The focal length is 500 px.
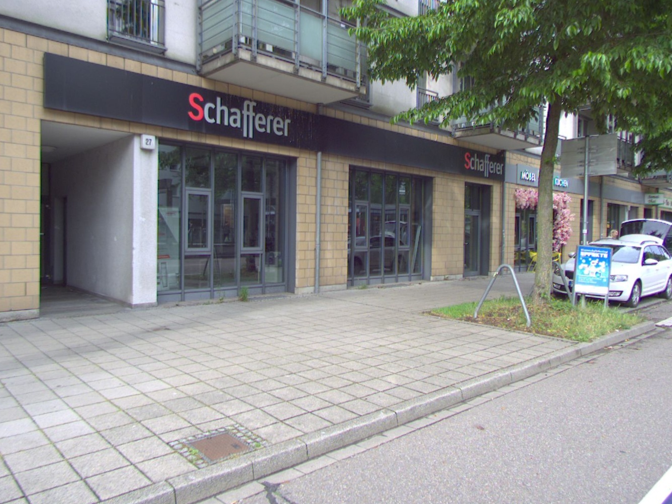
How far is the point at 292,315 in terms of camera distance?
8361mm

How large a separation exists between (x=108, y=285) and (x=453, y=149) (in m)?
10.4

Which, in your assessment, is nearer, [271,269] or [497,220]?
[271,269]

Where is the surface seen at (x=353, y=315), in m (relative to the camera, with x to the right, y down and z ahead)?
(0.28, 1.04, 8.63)

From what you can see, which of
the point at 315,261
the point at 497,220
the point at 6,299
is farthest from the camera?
the point at 497,220

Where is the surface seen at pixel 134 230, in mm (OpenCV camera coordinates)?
(-3532, -365, 8483)

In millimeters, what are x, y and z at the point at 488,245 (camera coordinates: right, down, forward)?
(5143, -198, 17456)

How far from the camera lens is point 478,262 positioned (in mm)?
17448

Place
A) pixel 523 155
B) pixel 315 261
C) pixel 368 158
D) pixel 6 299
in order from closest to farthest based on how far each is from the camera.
1. pixel 6 299
2. pixel 315 261
3. pixel 368 158
4. pixel 523 155

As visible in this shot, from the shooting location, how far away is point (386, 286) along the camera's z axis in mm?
13071

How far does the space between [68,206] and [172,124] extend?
420 centimetres

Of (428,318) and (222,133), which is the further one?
(222,133)

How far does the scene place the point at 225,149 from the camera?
33.0ft

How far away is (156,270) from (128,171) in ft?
8.08

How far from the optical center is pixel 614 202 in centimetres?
2672

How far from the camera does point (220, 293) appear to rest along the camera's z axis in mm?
10095

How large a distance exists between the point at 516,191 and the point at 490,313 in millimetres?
10150

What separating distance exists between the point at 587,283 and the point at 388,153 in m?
5.43

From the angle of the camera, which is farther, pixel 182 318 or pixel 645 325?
pixel 645 325

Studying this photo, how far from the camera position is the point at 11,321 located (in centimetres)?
699

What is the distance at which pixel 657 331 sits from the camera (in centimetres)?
908

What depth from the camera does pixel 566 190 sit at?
21151mm

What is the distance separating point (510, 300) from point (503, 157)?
839cm
